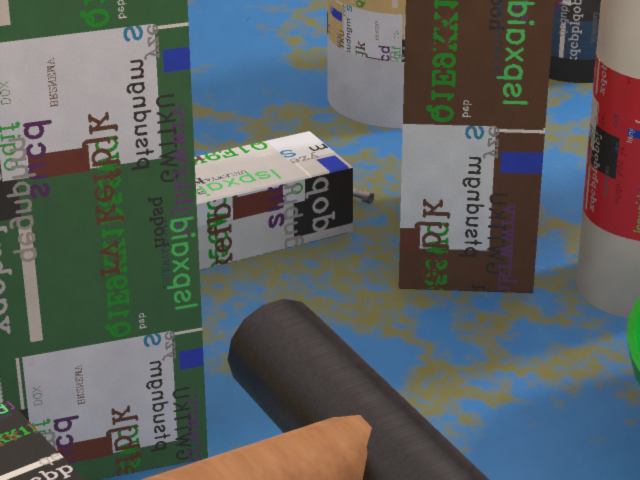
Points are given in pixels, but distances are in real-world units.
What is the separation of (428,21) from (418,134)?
0.053 metres

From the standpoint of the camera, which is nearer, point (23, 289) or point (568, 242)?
point (23, 289)

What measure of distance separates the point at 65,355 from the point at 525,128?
9.14 inches

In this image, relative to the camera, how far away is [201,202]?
2.421ft

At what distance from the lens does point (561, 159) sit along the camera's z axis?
0.858 m

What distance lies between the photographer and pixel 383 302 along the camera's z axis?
72.9 cm

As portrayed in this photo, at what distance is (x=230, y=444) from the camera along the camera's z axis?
63.5 cm

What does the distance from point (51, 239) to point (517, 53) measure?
0.228 m

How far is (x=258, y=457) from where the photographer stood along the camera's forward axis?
1.154 ft

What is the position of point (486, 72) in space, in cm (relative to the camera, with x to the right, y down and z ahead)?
(7.1, -7.2, 68.4)

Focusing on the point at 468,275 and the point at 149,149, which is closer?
the point at 149,149

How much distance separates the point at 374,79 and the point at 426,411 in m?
0.278

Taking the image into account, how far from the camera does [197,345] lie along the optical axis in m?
0.600

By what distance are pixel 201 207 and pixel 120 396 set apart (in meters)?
0.159

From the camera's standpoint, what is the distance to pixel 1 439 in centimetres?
40.0

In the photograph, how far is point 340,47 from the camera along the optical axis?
2.919ft

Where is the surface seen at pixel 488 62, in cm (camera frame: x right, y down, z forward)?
(7.2, -7.6, 68.2)

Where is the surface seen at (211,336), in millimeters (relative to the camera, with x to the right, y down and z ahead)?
(-48, 43, 705)

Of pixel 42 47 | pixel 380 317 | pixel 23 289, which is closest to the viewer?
pixel 42 47

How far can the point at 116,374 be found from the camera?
1.951 ft

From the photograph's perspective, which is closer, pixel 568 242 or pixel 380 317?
pixel 380 317

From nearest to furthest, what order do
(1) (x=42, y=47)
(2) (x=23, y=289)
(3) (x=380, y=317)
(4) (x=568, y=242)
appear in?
(1) (x=42, y=47) → (2) (x=23, y=289) → (3) (x=380, y=317) → (4) (x=568, y=242)

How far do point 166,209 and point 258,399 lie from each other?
183 millimetres
